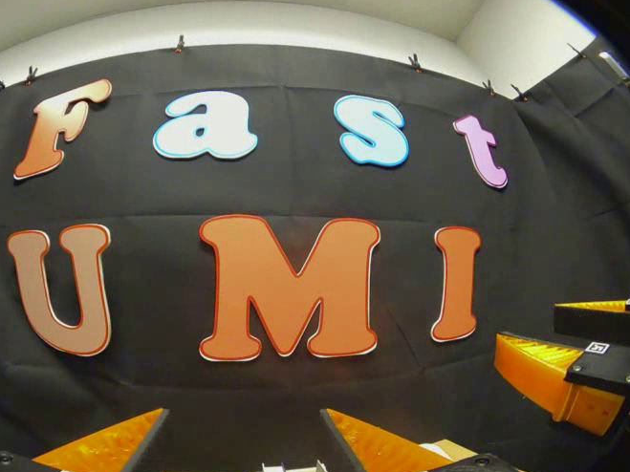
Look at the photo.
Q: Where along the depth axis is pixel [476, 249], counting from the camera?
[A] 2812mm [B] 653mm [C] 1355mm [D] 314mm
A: [B]
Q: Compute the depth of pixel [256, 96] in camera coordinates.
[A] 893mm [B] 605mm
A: [B]
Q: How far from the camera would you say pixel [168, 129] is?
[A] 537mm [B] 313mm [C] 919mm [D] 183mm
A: [A]
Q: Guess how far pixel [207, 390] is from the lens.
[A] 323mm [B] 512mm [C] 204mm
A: [B]
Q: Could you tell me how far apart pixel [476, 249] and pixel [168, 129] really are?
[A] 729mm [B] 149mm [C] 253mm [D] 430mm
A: [A]
